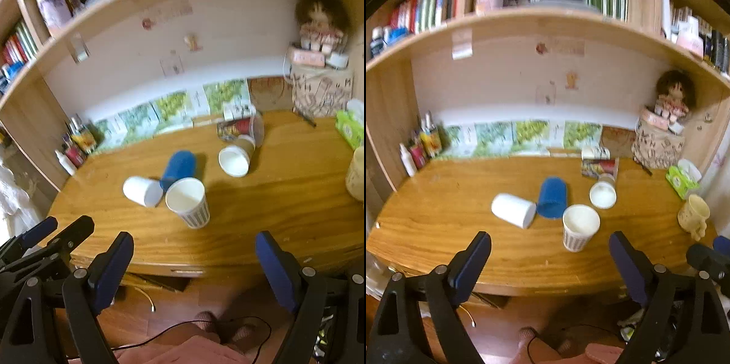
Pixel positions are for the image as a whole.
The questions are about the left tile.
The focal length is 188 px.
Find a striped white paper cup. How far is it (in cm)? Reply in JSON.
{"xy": [189, 201], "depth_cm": 33.6}
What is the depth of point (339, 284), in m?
0.061
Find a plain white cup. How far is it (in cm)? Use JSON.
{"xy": [143, 191], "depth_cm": 40.4}
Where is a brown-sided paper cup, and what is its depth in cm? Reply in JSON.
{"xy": [237, 157], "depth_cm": 39.8}
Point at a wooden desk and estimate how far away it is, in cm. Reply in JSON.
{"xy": [284, 199], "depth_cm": 35.0}
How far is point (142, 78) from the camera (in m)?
0.577
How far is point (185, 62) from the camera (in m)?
0.525
